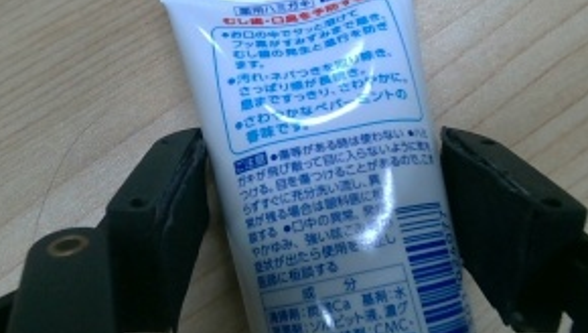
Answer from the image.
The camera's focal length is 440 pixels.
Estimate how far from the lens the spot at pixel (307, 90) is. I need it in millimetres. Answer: 90 mm
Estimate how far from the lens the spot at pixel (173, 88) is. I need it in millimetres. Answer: 111 mm
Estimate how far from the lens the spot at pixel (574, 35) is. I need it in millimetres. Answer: 115 mm
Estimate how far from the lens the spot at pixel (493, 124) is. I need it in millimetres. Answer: 112 mm
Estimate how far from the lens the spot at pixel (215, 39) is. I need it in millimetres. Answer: 97 mm
